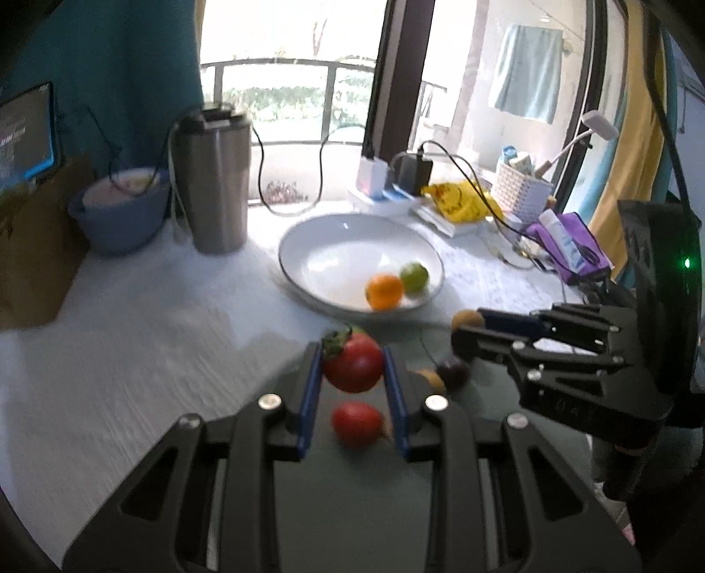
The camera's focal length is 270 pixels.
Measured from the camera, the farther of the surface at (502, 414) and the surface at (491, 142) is the surface at (491, 142).
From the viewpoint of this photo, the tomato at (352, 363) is 0.11 m away.
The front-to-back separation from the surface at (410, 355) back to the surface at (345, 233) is 0.12 m.
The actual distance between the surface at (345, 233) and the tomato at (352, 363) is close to 0.26 m.
